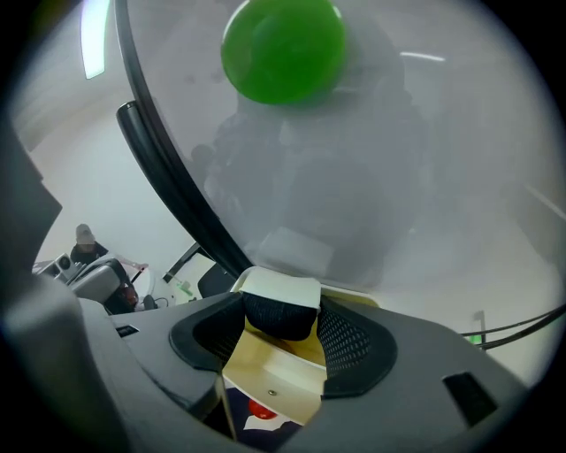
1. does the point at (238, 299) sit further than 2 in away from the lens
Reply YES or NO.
YES
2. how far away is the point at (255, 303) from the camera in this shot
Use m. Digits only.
0.089
